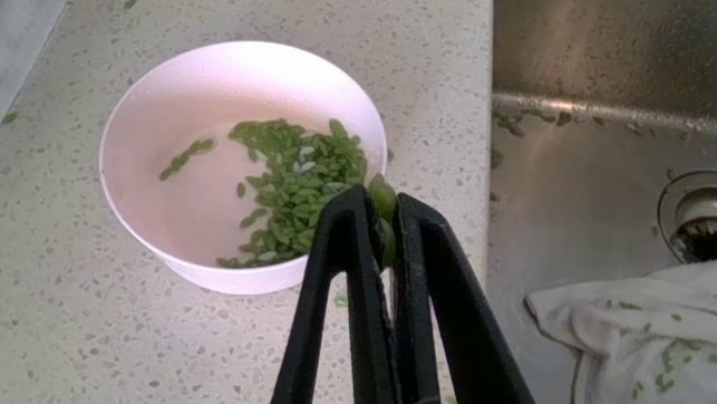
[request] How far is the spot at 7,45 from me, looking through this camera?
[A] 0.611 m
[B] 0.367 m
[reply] B
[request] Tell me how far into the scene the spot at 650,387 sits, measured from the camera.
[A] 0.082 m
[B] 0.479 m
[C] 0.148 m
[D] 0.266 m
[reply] B
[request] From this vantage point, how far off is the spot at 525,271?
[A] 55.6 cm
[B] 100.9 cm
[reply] A
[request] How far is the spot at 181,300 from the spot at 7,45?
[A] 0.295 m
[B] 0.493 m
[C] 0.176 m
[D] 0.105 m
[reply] C
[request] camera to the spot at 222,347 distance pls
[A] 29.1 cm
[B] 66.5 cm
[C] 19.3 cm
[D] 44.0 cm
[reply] A
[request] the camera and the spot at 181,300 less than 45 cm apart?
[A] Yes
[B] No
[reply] A
